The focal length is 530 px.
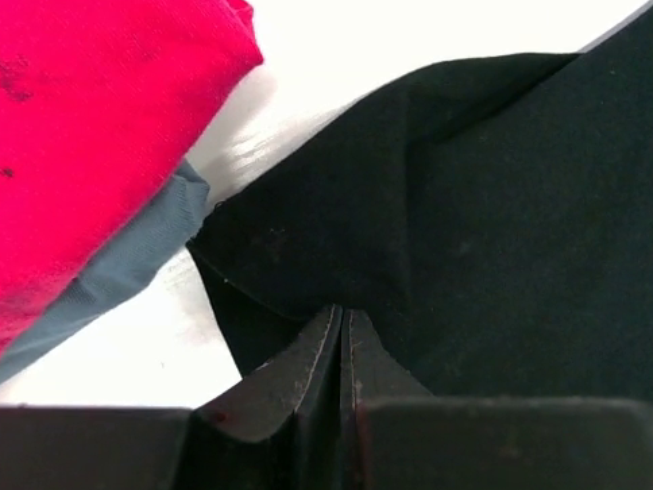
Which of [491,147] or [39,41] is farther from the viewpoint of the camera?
[491,147]

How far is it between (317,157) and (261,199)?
0.022 meters

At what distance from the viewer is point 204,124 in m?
0.113

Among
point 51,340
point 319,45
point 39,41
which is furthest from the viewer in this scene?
point 319,45

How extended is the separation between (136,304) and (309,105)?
0.085 m

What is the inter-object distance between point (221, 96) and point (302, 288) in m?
0.079

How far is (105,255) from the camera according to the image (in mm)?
117

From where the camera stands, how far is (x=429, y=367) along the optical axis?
0.188 m

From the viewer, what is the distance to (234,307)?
0.582 ft

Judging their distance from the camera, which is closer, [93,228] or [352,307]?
[93,228]

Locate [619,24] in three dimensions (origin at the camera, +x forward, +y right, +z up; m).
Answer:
(0.165, 0.095, 0.071)

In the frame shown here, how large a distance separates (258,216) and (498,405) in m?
0.139

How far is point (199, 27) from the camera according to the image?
0.099 meters

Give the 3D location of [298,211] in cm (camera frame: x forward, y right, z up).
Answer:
(16.8, -0.8, 1.1)

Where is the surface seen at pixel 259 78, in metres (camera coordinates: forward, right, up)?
(0.161, -0.020, 0.050)

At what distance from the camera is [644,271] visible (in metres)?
0.185

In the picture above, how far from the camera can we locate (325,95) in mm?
164

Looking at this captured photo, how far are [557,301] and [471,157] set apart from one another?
0.205 feet

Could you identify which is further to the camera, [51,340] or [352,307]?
[352,307]

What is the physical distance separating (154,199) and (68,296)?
0.099 feet

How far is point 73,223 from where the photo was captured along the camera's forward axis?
3.78 inches

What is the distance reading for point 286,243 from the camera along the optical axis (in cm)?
17.1

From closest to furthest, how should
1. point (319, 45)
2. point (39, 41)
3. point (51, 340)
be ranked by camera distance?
point (39, 41) → point (51, 340) → point (319, 45)
